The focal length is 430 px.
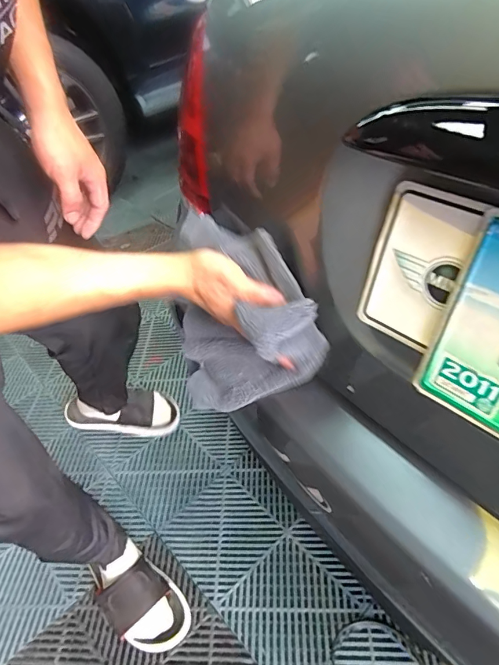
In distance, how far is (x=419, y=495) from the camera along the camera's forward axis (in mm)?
422

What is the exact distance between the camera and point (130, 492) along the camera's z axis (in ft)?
3.242

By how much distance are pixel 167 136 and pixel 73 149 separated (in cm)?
160.8

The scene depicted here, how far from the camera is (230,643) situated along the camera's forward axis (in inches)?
30.17

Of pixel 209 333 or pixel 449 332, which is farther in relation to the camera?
pixel 209 333

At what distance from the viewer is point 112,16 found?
171.3cm

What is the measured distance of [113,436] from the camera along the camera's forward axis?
1.088 meters

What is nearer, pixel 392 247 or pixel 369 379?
pixel 392 247

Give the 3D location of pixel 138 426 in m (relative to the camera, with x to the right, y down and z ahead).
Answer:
(-0.276, 0.232, 1.075)

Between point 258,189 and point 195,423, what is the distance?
68.4cm

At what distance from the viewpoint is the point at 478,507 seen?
1.286 ft

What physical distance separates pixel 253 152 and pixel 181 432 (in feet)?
2.404

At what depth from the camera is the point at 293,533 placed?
0.882m

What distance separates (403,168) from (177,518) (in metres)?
0.858

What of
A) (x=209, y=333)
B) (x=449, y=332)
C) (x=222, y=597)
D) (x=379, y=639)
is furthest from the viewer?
(x=222, y=597)

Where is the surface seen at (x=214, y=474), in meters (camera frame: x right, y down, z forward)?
(-0.081, 0.324, 0.994)

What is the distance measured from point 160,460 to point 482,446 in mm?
703

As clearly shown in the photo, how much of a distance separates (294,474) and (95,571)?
518 millimetres

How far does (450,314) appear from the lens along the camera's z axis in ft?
0.993

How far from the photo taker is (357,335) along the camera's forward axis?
1.293 ft

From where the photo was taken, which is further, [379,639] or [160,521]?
[160,521]

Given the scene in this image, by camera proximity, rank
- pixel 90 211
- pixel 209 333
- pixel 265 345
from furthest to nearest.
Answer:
pixel 209 333, pixel 90 211, pixel 265 345

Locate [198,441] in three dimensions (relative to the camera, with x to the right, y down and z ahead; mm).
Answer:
(-125, 265, 1061)
